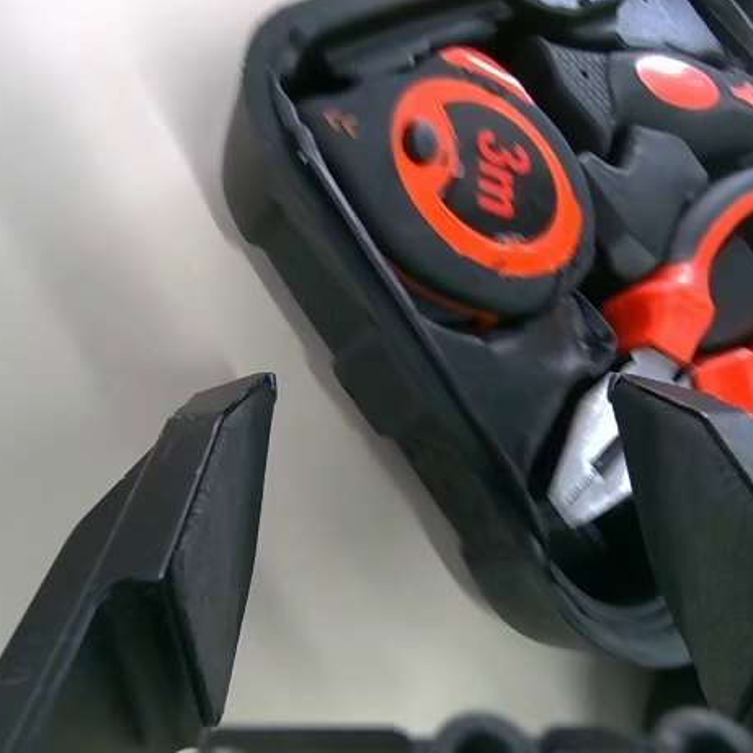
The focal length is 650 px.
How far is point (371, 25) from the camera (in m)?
0.128
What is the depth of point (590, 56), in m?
0.169
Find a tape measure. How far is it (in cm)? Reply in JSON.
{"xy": [464, 185], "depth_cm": 12.4}
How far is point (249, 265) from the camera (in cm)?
13.0
